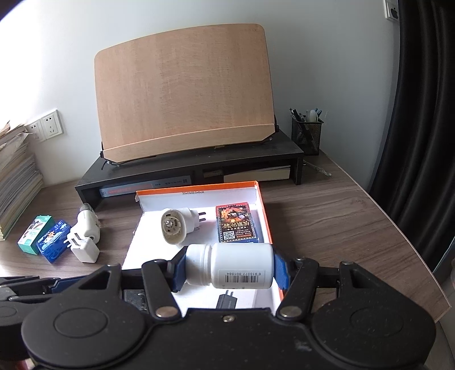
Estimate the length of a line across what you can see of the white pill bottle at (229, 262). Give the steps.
Physical size: about 2.7 cm
Edges: (229, 242), (229, 288)
Size in pixels = 288 - 242 = 46 px
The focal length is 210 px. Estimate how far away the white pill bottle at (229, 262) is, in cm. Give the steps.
Distance from the camera = focal length * physical size / size in pixels = 210 * 2.7 / 46 = 12.3 cm
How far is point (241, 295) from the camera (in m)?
0.22
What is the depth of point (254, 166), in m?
0.43
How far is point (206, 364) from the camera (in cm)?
3.8
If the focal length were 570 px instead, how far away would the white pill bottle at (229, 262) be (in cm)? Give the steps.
Distance from the camera = focal length * physical size / size in pixels = 570 * 2.7 / 46 = 33.5 cm
